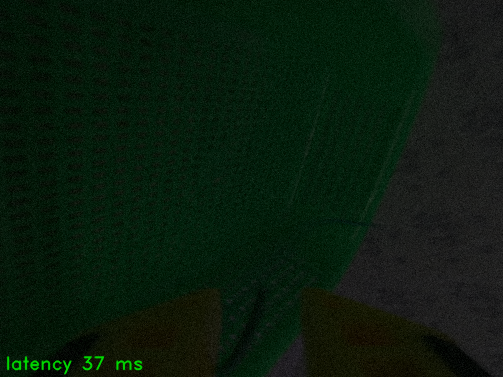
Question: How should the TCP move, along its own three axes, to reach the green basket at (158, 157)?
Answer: Move the gripper 2.4 inches left, 0.4 inches up and 4.1 inches forward.

